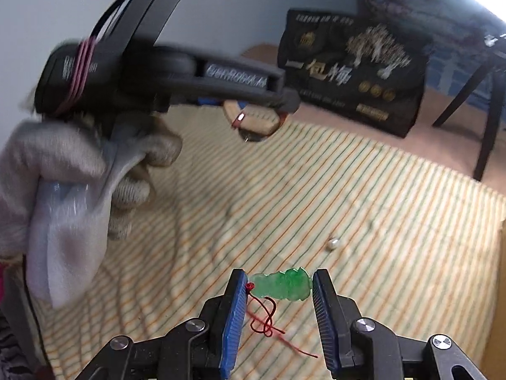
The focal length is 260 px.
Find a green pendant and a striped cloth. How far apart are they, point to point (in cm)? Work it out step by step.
Green pendant: at (293, 284), depth ≈ 12.3 cm
Striped cloth: at (416, 257), depth ≈ 21.1 cm
Offset across the image ≈ 11.9 cm
Depth offset = 21.1 − 12.3 = 8.8 cm
Distance = √(offset across the image² + depth offset²) = √(11.9² + 8.8²) = 14.8 cm
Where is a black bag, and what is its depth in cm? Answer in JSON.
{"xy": [358, 68], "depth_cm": 32.0}
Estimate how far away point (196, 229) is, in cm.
25.2
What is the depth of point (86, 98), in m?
0.080
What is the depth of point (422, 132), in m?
0.335
